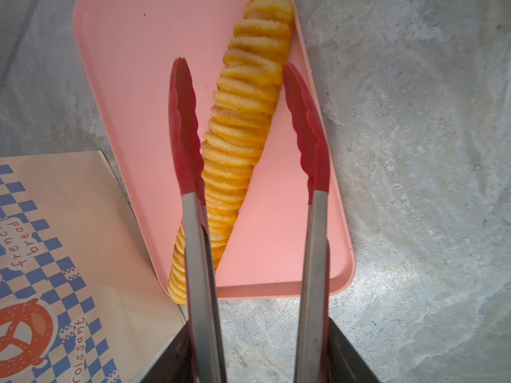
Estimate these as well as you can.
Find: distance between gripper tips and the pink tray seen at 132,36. ~31.2 centimeters.
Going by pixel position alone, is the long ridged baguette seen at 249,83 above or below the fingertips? Above.
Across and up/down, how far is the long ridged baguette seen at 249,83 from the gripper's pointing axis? Left: 1.1 centimeters / up: 9.1 centimeters.
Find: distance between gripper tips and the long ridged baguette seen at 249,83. ~16.6 centimeters.
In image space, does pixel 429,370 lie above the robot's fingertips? No.
